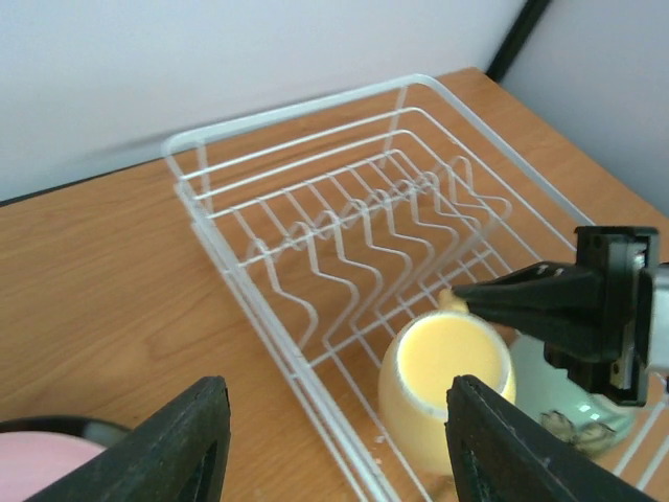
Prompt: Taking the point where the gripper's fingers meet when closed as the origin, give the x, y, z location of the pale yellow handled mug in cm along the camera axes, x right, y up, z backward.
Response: (5.6, -1.3, -11.4)

